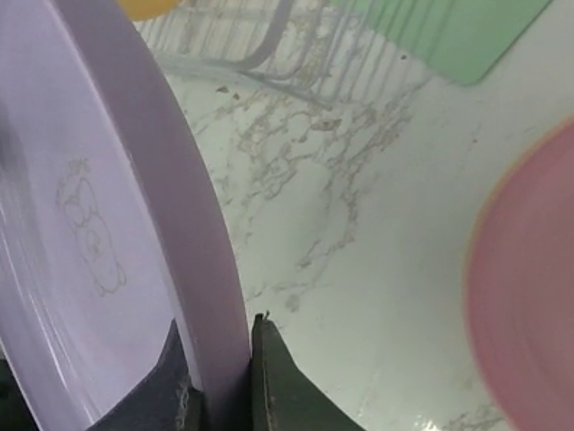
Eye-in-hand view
Which sits in front relative to the camera, the spot at pixel <461, 83> or the spot at pixel <265, 367>?
The spot at pixel <265, 367>.

How much distance separates the camera from the spot at pixel <180, 351>?
4.4 inches.

which one is more distant the spot at pixel <370, 330> or the spot at pixel <128, 81>
The spot at pixel <370, 330>.

Compare the spot at pixel <510, 392> with the spot at pixel <490, 190>: which one is closer to the camera?
The spot at pixel <510, 392>.

So how far is the spot at pixel <490, 190> from the spot at pixel <180, 351>?
10.9 inches.

